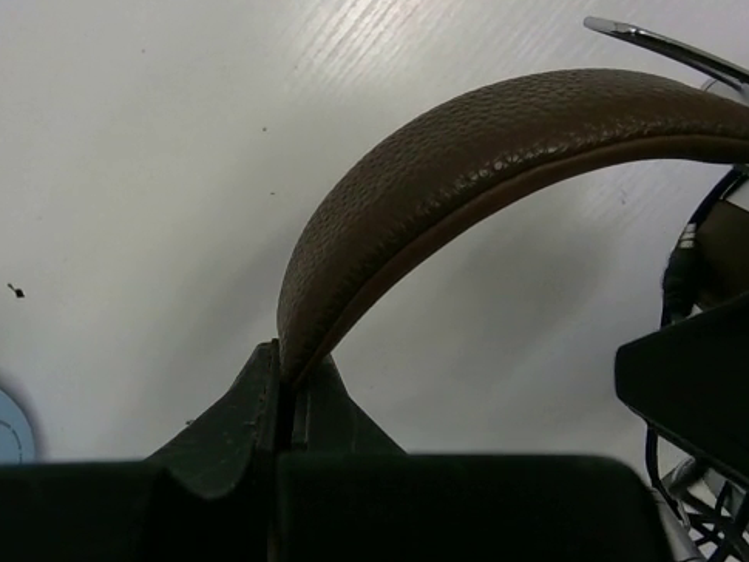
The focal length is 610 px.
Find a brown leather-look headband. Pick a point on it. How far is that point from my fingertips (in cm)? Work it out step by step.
Where the fingertips would meet: at (297, 358), depth ≈ 14.9 cm
Brown leather-look headband: at (507, 139), depth ≈ 9.8 cm
Ahead = object depth − fingertip depth = 9.8 − 14.9 = -5.1 cm
Right of the fingertips ≈ 3.6 cm
Down from the fingertips ≈ -4.2 cm
Distance = √(ahead² + right² + down²) = √((-5.1)² + 3.6² + (-4.2)²) = 7.5 cm
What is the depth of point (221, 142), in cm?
26.4
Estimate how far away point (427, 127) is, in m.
0.11
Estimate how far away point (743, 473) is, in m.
0.09
